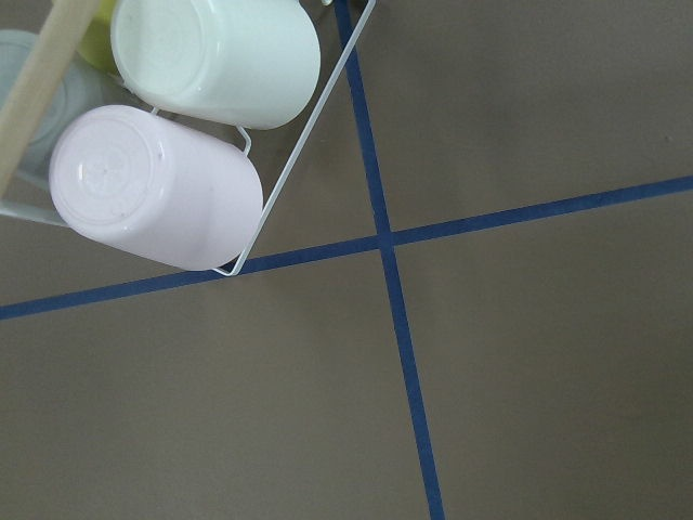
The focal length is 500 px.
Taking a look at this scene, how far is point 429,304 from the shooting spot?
360mm

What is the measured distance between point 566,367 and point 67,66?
0.343 metres

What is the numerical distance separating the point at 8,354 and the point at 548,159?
42.4 centimetres

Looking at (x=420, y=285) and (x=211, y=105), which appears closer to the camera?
(x=211, y=105)

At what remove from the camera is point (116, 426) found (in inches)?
14.66

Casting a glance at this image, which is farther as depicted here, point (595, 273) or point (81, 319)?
point (81, 319)

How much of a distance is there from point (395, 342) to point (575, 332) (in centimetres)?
12.6

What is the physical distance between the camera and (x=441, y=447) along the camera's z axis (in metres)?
0.357

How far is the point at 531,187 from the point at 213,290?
0.240 meters

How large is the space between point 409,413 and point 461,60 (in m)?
0.256

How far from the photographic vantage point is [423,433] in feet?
1.176

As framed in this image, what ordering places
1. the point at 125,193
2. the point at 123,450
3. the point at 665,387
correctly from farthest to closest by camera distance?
the point at 123,450 > the point at 665,387 > the point at 125,193

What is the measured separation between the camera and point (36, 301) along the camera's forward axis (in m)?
0.379

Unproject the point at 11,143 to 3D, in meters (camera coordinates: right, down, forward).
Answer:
(-0.134, -0.048, 0.201)

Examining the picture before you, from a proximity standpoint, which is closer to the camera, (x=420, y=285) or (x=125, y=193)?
(x=125, y=193)

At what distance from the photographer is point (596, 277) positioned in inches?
13.90

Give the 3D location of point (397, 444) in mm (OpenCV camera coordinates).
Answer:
(36, 130, 359)

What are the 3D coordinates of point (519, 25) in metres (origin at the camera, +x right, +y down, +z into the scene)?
(0.123, -0.170, 0.360)

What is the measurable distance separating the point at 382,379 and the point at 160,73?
243mm

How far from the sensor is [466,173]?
36.0 cm

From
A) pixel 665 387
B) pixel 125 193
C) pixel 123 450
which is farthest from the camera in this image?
pixel 123 450

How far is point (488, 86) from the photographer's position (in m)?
0.361

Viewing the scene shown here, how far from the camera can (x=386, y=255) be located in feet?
1.190
